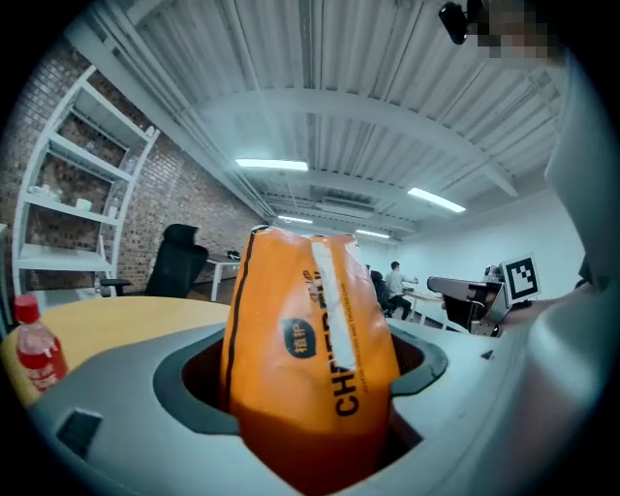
* **depth of the point at (411, 201):** 2.79 metres
* **the point at (307, 200) vs the point at (323, 146) closest:** The point at (323, 146)
* **nearest pick (the point at (350, 164), the point at (442, 198)):** The point at (442, 198)
* **depth at the point at (196, 289):** 2.48 metres
* **distance the point at (350, 164) to the point at (307, 200):** 2.20 metres
* **distance camera to the point at (231, 238):** 3.84 metres
* **est. distance the point at (411, 201) to the point at (196, 289):** 4.89 metres
* **Euclidean distance the point at (323, 146) to the point at (442, 198):** 2.11 metres
